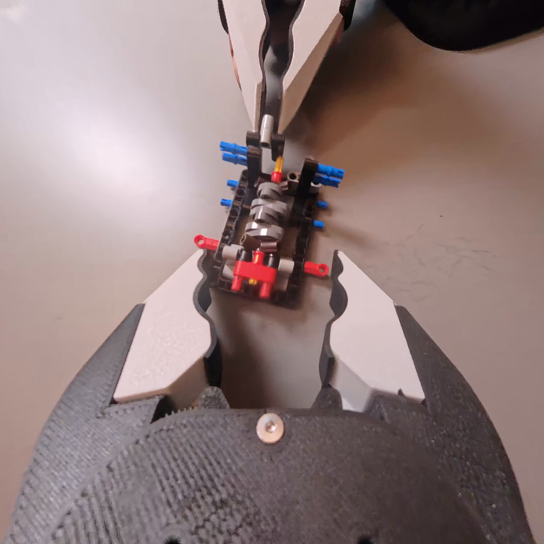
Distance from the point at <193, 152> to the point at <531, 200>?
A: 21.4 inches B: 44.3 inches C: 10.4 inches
C
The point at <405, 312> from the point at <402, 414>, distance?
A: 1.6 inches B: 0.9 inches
A
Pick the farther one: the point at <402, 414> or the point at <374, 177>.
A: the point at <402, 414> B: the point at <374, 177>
B
